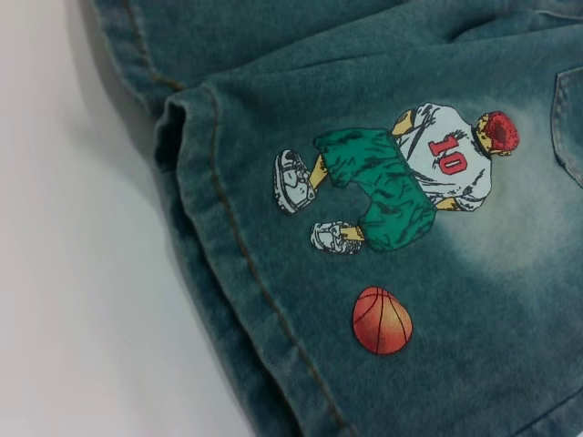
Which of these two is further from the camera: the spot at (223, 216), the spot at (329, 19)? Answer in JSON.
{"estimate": "spot at (329, 19)"}

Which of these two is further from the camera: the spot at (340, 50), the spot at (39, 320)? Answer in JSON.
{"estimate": "spot at (340, 50)"}

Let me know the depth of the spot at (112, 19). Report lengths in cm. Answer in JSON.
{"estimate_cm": 21.7}

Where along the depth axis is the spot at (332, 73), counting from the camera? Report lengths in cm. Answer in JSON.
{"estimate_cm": 24.2}

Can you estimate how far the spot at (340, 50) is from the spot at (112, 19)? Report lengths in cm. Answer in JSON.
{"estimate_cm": 9.5}

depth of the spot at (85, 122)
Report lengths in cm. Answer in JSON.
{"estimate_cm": 19.9}

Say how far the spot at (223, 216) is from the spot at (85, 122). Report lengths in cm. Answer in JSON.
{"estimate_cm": 5.9}

